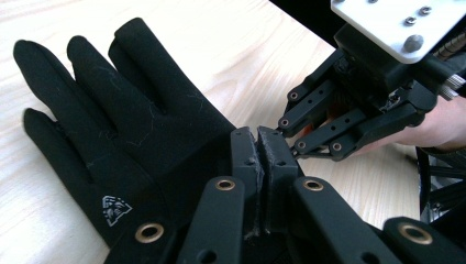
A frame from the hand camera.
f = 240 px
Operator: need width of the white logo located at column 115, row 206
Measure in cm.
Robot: 1.4 centimetres
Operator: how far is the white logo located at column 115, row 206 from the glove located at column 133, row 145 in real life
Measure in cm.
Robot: 4.9 centimetres
